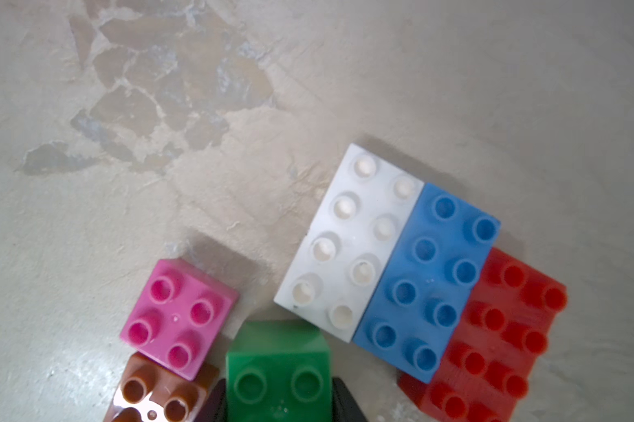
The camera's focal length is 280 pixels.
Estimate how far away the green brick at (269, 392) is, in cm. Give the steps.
Physical size ~ 3.2 cm
Endpoints: (227, 394), (331, 391)
Size in pixels = sqrt((331 - 227)**2 + (394 - 391)**2) = 104 px
Distance from the camera = focal length * physical size / size in pixels = 280 * 3.2 / 104 = 8.6 cm
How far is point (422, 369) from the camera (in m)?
0.099
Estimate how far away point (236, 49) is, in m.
0.127
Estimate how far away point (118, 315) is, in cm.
12.2
